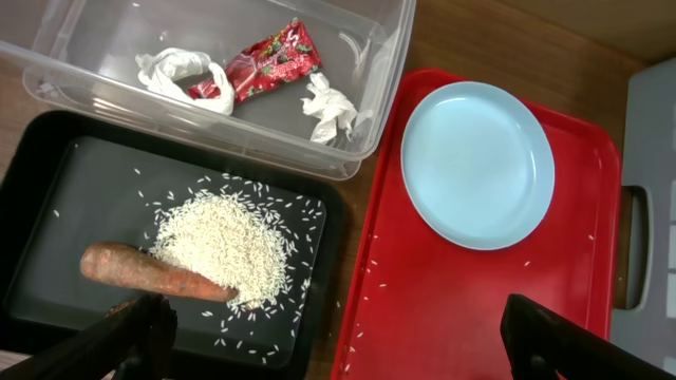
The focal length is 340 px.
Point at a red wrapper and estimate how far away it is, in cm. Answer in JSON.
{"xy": [269, 63], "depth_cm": 34.2}
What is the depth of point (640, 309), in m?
0.371
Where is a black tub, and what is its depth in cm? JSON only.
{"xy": [42, 265], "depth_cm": 29.3}
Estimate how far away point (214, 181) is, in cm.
33.0
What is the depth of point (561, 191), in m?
0.407
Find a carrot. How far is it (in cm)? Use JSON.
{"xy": [149, 270], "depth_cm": 28.6}
